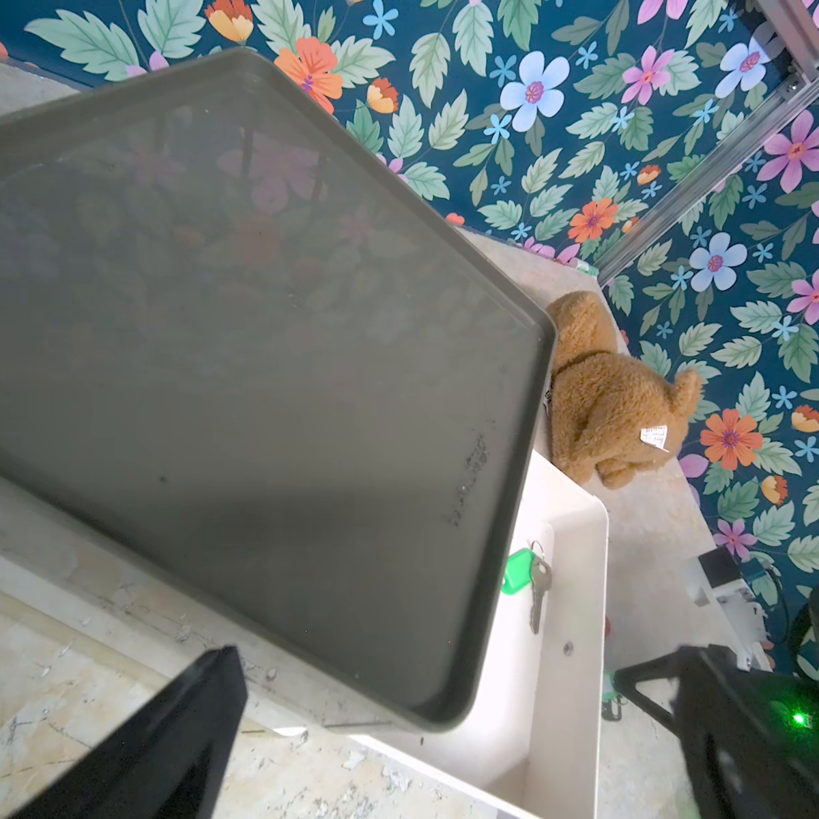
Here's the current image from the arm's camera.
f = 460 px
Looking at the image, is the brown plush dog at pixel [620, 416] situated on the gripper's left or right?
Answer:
Right
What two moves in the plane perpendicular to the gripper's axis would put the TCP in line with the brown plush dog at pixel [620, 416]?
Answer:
16.4 cm to the right, 13.3 cm down
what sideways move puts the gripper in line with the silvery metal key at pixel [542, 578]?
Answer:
6.2 cm to the right
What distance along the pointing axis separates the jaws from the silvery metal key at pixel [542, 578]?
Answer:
20.6 cm
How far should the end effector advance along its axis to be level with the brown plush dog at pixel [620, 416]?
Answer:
36.5 cm
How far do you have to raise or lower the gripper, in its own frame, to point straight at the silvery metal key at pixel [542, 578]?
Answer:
18.6 cm down
